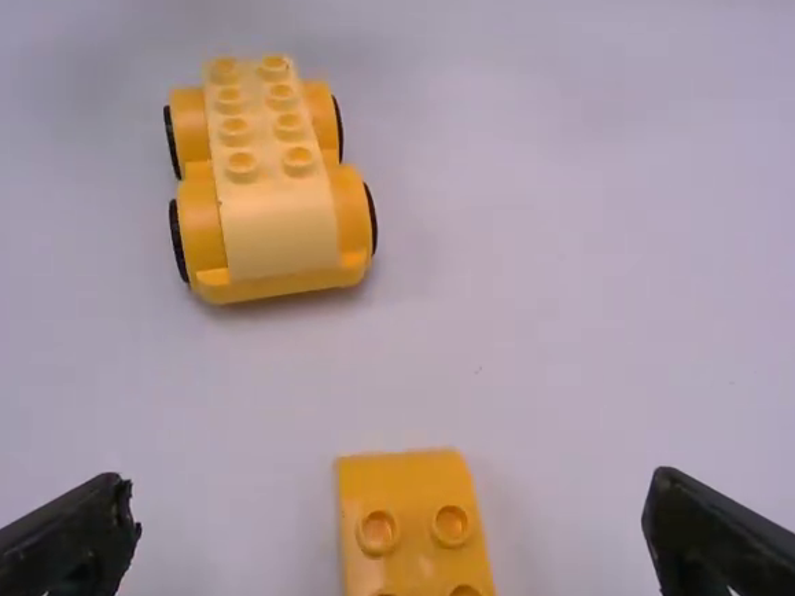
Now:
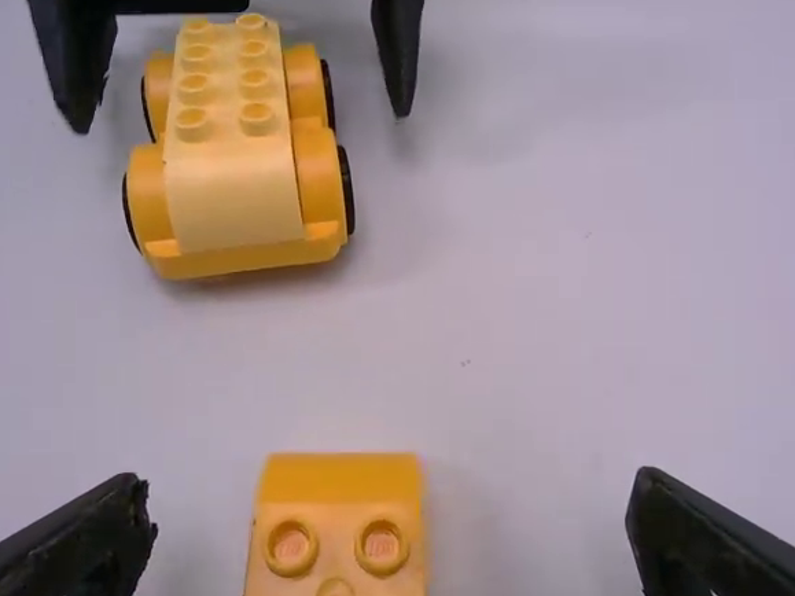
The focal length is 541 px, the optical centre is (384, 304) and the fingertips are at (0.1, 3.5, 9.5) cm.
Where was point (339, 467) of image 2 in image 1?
[403, 464]
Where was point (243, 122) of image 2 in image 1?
[287, 165]
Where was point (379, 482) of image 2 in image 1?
[440, 475]
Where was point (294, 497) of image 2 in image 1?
[373, 491]
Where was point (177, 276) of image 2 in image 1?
[222, 301]
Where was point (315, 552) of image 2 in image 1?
[399, 535]
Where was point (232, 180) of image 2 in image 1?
[281, 218]
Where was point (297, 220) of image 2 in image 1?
[334, 251]
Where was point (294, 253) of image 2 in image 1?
[328, 278]
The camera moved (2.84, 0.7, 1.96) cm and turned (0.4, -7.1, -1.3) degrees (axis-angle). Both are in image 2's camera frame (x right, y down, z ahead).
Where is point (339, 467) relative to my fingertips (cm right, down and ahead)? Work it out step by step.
In image 1: (403, 464)
Lens distortion: small
Corrected for the turn = (403, 464) rotated by (-0.4, 7.1, 1.3) degrees = (467, 471)
Parallax in x = 467 - 339 = 128 px
Pixels from centre = 467 - 384 = 83 px
Depth = (focal length * move right - pixels from centre * move ahead) / parallax = (541 * 2.84 - 83 * 1.96) / 128 = (1536.44 - 162.68) / 128 = 1373.76 / 128 = 10.7 cm
Right of the camera = (x - centre x) * depth / focal length = (339 - 384) * 10.7 / 541 = -0.9 cm
Down from the camera = (y - centre y) * depth / focal length = (467 - 304) * 10.7 / 541 = 3.2 cm
From the fingertips = (right, down, depth) - fingertips = (-0.9, 3.2, 10.7) - (0.1, 3.5, 9.5) = (-1.0, -0.3, 1.2) cm
Would closing now pinch that exact spot? maybe
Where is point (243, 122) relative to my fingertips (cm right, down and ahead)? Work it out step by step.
In image 1: (287, 165)
Lens distortion: small
Corrected for the turn = (287, 165) rotated by (-0.4, 7.1, 1.3) degrees = (358, 170)
Parallax in x = 358 - 243 = 115 px
Pixels from centre = 358 - 384 = -26 px
Depth = (focal length * move right - pixels from centre * move ahead) / parallax = (541 * 2.84 - (-26) * 1.96) / 115 = (1536.44 - (-50.96)) / 115 = 1587.4 / 115 = 13.8 cm
Right of the camera = (x - centre x) * depth / focal length = (243 - 384) * 13.8 / 541 = -3.6 cm
Down from the camera = (y - centre y) * depth / focal length = (122 - 304) * 13.8 / 541 = -4.6 cm
From the fingertips = (right, down, depth) - fingertips = (-3.6, -4.6, 13.8) - (0.1, 3.5, 9.5) = (-3.7, -8.1, 4.3) cm
Would closing now pinch that exact spot? no
